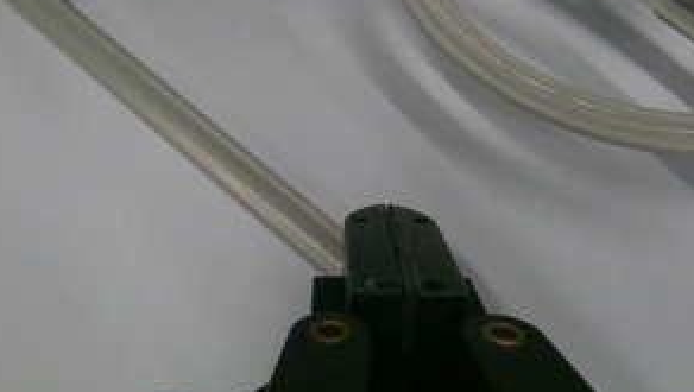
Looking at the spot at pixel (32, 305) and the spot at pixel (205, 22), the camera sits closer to the spot at pixel (32, 305).
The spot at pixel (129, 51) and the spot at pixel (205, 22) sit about 2.3 cm from each other.
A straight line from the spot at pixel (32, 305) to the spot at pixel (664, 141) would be 15.1 cm long.
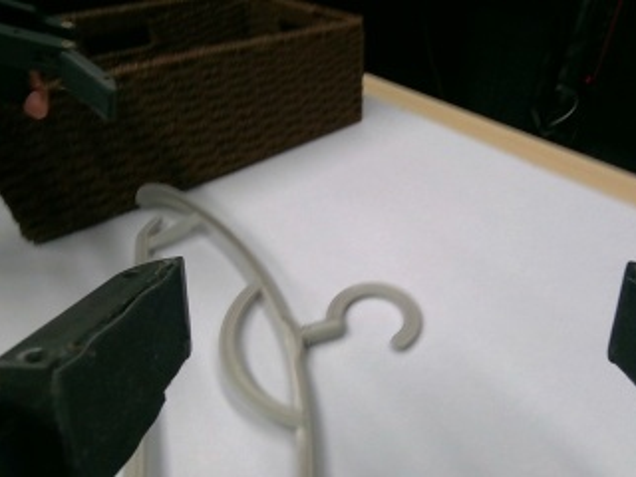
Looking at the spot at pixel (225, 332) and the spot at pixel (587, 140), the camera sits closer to the spot at pixel (225, 332).
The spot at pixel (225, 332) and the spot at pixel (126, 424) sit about 23.0 cm from each other.
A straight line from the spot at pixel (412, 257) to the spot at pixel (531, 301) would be 9.5 cm long.
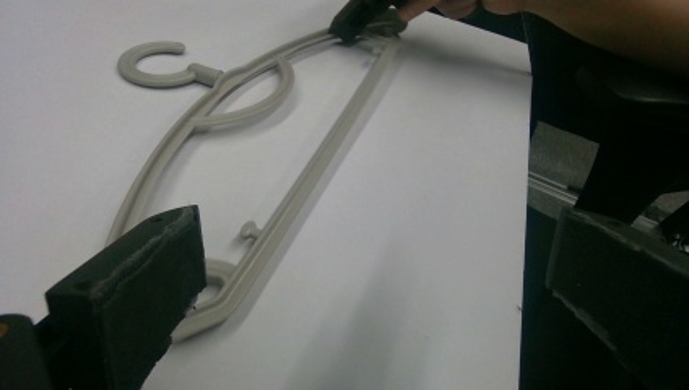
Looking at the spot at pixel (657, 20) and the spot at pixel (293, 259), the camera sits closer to the spot at pixel (293, 259).
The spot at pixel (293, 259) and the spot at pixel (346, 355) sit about 5.6 cm from each other.
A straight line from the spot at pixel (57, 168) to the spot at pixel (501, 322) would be 26.4 cm long.
